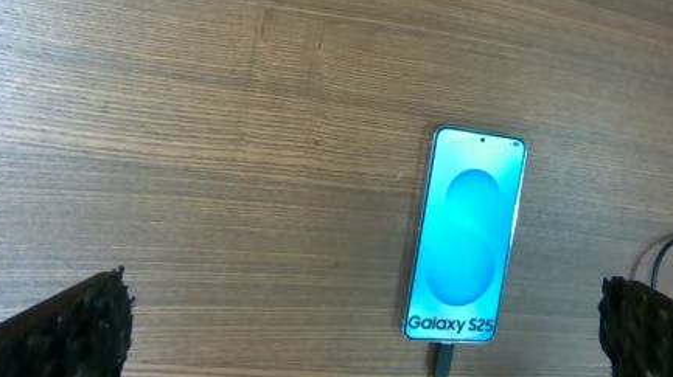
Input: Looking at this picture, how long is the phone at (x=476, y=157)? Use a full sentence.
Output: The overall length of the phone at (x=476, y=157) works out to 5.7 inches.
Input: I want to know how far the phone at (x=476, y=157) is from the camera. Use a full sentence.
Output: The photo places the phone at (x=476, y=157) at a depth of 13.5 inches.
